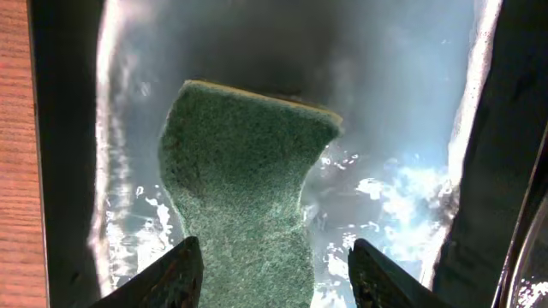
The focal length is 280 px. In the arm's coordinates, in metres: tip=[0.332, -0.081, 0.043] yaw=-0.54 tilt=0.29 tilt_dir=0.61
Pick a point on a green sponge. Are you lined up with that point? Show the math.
Green sponge: pixel (240, 188)
Where the gripper would land: (264, 210)
Gap right in the image ≈ -0.012 m
Gap up in the image ≈ 0.012 m
Image right, in the arm's axes = (cos(yaw), sin(yaw)) = (cos(-0.54), sin(-0.54)) = (0.858, -0.514)
Image up, in the arm's axes = (-sin(yaw), cos(yaw)) = (0.514, 0.858)
Move = gap right · image right + gap up · image up = -0.012 · (0.858, -0.514) + 0.012 · (0.514, 0.858) = (-0.004, 0.016) m
Goal = tip + move = (0.332, -0.081) + (-0.004, 0.016) = (0.328, -0.065) m
Distance to move = √((-0.004)² + 0.016²) = 0.016 m
Lined up (within 0.02 m)? 0.016 < 0.02, so yes
